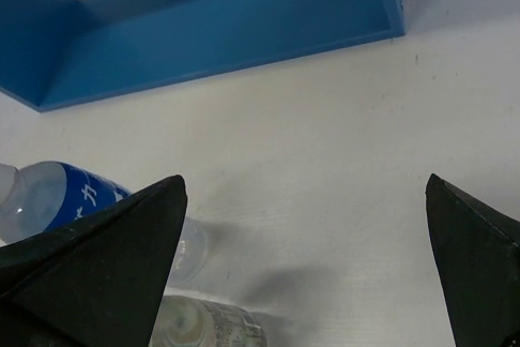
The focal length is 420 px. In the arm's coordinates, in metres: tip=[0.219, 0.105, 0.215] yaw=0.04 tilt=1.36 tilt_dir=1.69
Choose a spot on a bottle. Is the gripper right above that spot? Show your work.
Bottle: at (33, 199)
Where the gripper would land: (408, 275)
Gap right in the image ≈ -0.199 m
Gap up in the image ≈ 0.030 m
Image right, in the arm's axes = (cos(yaw), sin(yaw)) = (cos(0.04), sin(0.04)) = (0.999, 0.040)
Image up, in the arm's axes = (-sin(yaw), cos(yaw)) = (-0.040, 0.999)
Move = gap right × image right + gap up × image up = -0.199 × (0.999, 0.040) + 0.030 × (-0.040, 0.999) = (-0.200, 0.022) m
Target = tip + move = (0.219, 0.105) + (-0.200, 0.022) = (0.019, 0.127) m
Length of the move = √((-0.200)² + 0.022²) = 0.201 m
Lined up (within 0.02 m)? 0.201 ≥ 0.02, so no
